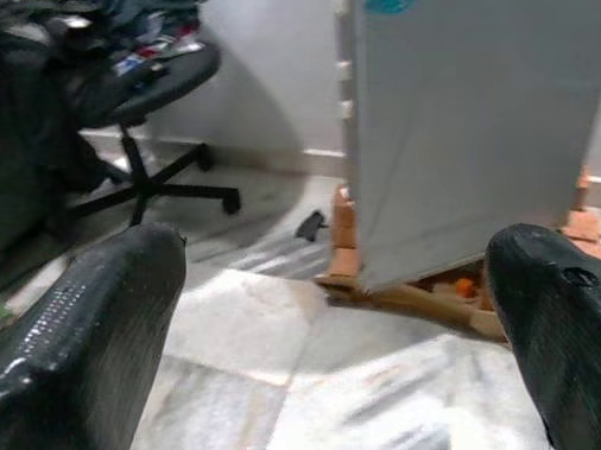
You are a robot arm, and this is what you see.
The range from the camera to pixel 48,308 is 6.5 centimeters.
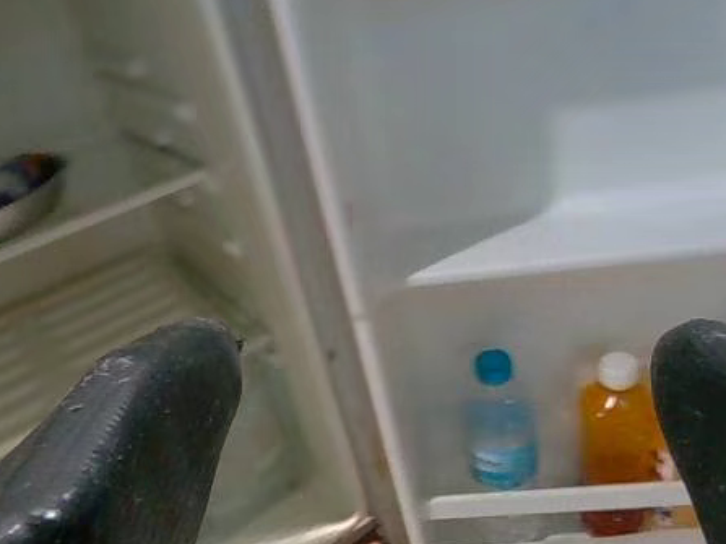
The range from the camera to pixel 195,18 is 46.8 centimeters.
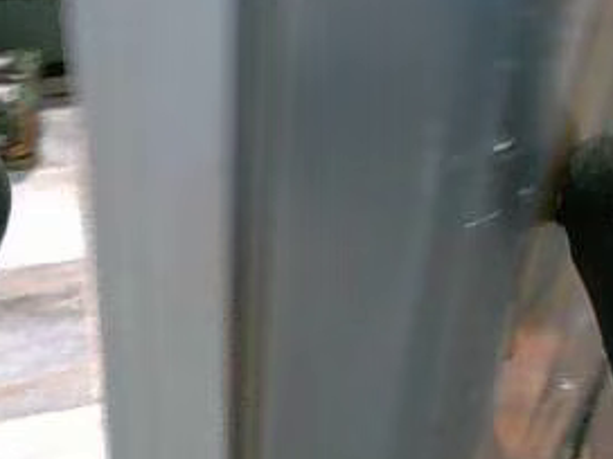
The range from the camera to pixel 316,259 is 10.3 centimeters.
